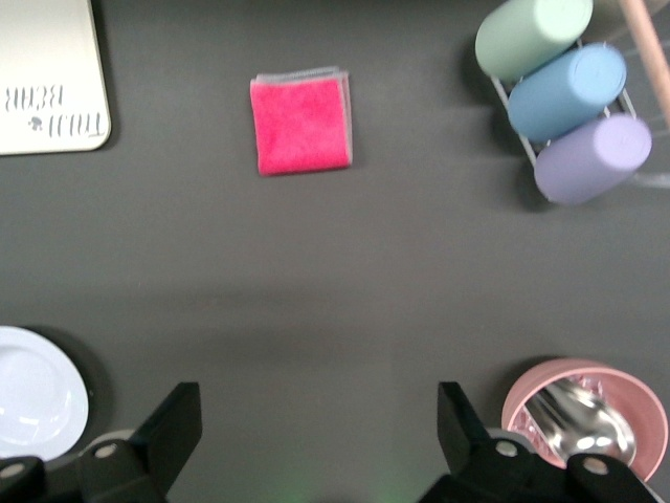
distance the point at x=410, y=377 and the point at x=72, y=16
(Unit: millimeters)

Approximately 665 mm

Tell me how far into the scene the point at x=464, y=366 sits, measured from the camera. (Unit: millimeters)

Approximately 586 mm

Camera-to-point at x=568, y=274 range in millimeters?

Approximately 552 mm

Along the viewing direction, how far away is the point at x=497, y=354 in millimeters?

Approximately 581 mm

